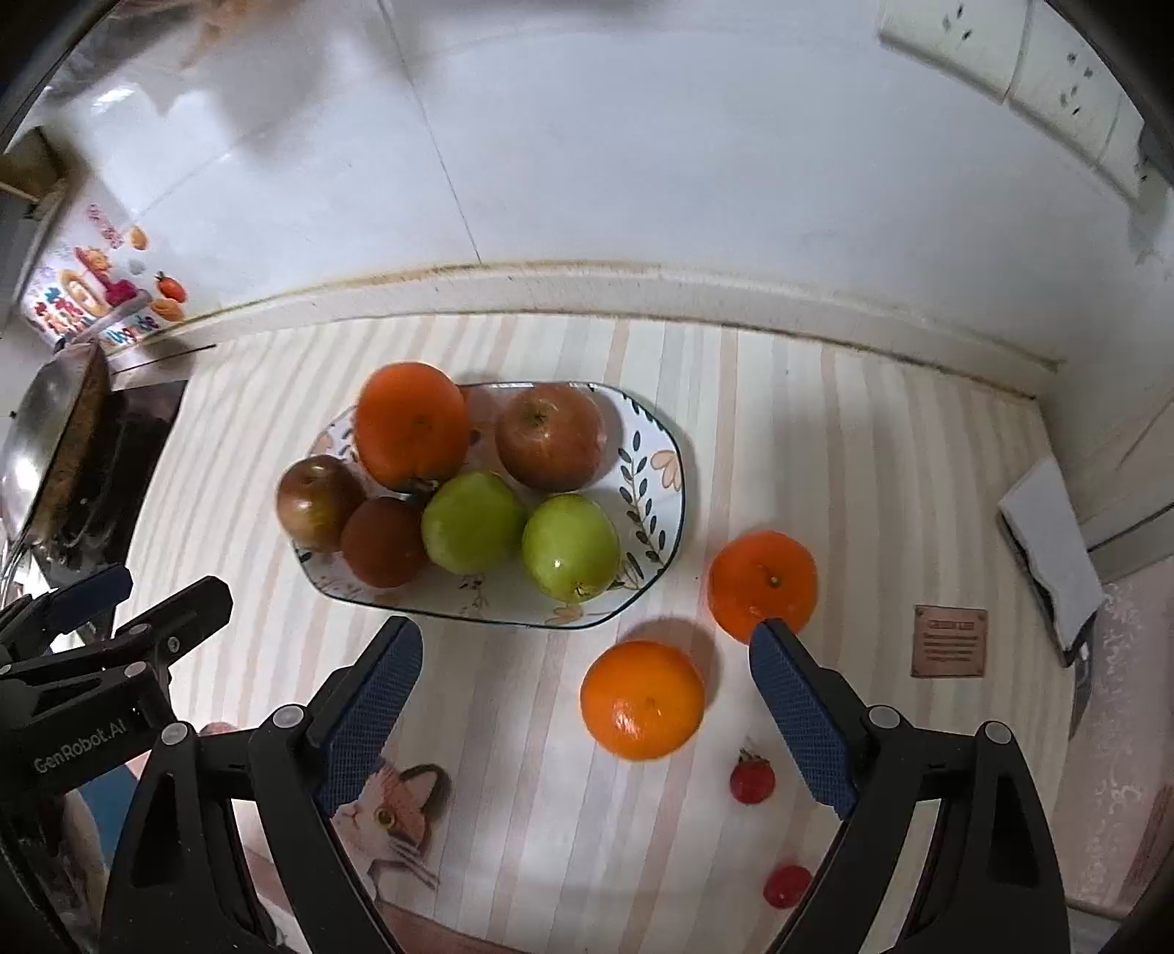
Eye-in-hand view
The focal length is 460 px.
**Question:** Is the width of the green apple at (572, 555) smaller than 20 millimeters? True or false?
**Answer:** False

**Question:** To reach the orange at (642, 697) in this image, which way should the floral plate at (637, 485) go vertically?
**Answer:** Down

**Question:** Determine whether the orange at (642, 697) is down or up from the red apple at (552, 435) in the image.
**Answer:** Down

